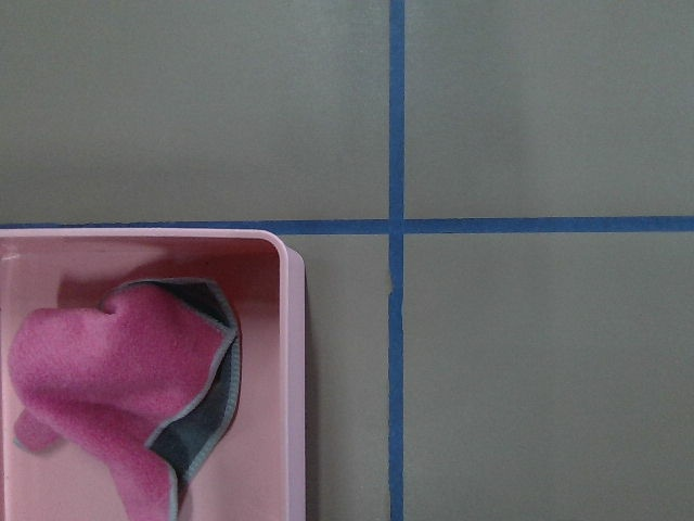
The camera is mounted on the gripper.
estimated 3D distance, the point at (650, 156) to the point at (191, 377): 33.5 centimeters
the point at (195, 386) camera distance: 32.7 centimeters
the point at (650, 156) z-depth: 33.2 centimeters
